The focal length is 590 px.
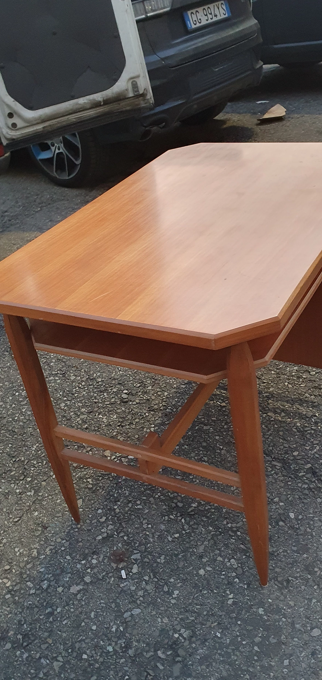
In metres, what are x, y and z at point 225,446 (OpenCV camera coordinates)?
(0.22, 0.37, 2.04)

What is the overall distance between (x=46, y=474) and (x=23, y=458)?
132 millimetres

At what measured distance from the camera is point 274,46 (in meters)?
5.09

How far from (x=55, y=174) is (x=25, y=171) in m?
0.74

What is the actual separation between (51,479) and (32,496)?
0.09m

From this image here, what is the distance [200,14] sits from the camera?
12.0 ft

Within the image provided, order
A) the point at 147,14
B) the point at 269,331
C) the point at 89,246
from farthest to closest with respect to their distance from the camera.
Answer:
the point at 147,14, the point at 89,246, the point at 269,331

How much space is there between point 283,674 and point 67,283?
1.05 metres

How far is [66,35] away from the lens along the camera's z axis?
3.29 metres

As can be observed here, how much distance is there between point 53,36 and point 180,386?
2165mm

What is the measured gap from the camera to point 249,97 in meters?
5.55

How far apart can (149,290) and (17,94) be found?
247 cm

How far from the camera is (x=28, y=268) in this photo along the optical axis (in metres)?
1.53

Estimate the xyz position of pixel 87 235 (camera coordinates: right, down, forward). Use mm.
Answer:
(-208, -295, 1668)

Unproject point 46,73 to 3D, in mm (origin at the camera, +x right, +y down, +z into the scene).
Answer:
(-644, -1494, 3327)

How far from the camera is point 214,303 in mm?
1222

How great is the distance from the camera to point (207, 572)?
1.63 m

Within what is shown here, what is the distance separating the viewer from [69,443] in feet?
7.31

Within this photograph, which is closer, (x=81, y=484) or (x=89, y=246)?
(x=89, y=246)

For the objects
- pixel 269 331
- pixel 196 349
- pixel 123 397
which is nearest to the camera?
pixel 269 331

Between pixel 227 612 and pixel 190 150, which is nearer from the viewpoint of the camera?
pixel 227 612

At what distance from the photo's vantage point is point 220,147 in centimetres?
219
